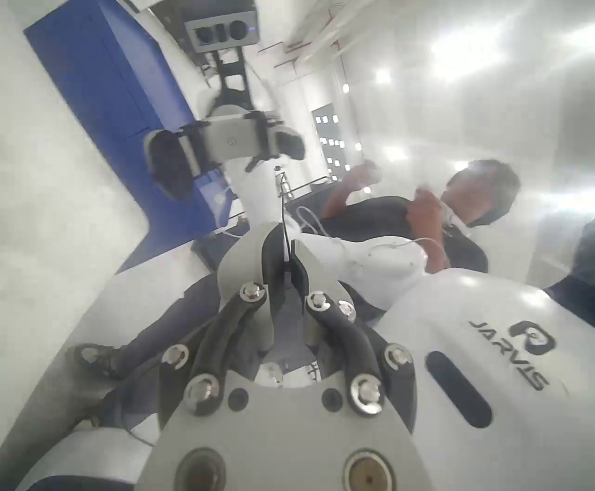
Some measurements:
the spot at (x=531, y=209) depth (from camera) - 231 cm
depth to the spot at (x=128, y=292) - 110 cm
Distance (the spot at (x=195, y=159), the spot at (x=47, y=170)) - 32 cm
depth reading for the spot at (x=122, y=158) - 53 cm
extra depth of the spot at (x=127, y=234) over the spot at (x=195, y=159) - 22 cm
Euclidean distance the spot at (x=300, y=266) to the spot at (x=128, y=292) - 132 cm
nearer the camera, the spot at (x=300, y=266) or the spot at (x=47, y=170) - the spot at (x=300, y=266)
